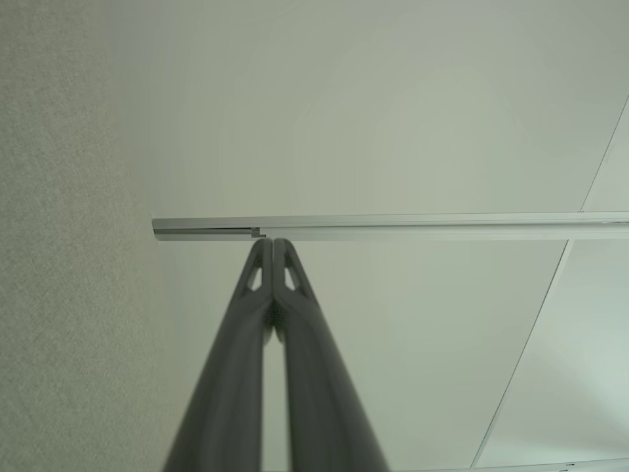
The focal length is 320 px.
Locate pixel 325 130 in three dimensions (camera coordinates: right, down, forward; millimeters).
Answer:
(23, -220, 660)

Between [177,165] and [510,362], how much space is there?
1.104 metres

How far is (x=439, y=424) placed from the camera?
1150 millimetres

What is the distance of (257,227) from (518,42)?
63.8 centimetres

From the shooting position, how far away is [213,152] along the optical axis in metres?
0.657

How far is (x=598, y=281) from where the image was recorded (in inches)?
35.32

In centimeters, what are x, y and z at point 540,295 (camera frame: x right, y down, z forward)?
(61.4, 16.0, 93.2)

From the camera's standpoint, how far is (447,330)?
967mm

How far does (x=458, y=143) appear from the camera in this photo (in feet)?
2.316

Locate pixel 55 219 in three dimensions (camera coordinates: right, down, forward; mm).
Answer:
(-183, -11, 208)

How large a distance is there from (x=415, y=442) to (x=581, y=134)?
105.5 cm

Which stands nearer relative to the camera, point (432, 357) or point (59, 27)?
point (59, 27)

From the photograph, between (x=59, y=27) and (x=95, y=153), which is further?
(x=95, y=153)

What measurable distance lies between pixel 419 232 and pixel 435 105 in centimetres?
29.1

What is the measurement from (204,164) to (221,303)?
1.254ft

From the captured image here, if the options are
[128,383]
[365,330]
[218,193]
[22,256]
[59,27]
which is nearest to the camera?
[22,256]

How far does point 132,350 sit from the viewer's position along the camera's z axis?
325 millimetres

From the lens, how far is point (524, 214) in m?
0.803

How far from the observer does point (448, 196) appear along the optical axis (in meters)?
0.767

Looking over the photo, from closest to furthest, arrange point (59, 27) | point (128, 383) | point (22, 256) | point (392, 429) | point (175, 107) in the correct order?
point (22, 256)
point (59, 27)
point (128, 383)
point (175, 107)
point (392, 429)

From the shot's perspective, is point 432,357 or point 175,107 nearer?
point 175,107

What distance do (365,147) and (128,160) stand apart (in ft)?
1.587

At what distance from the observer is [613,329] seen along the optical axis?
0.978 metres
